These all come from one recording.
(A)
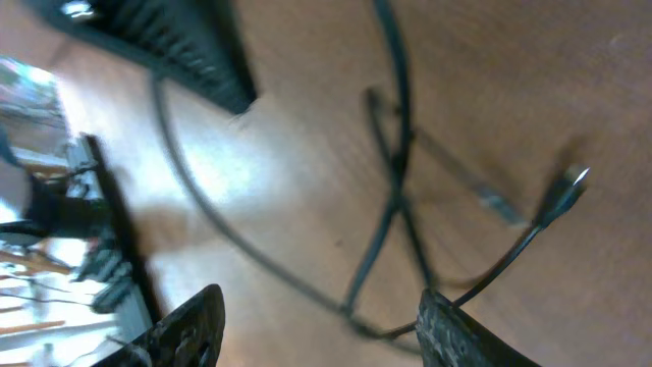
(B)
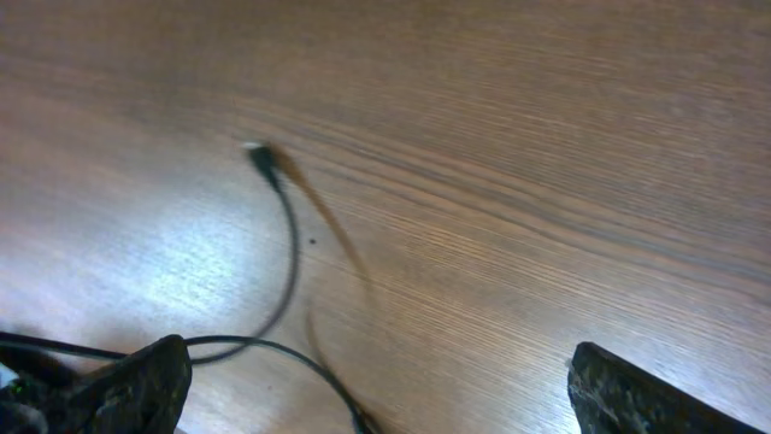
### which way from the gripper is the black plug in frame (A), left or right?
right

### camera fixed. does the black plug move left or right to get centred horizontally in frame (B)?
right

